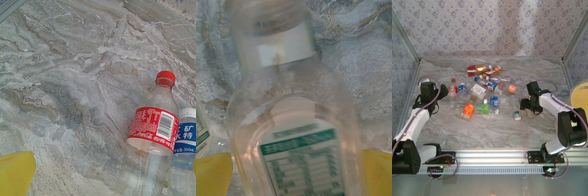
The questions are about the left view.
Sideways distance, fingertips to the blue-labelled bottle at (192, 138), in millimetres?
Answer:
105 to the right
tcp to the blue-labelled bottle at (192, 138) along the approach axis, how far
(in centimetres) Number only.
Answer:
10.3
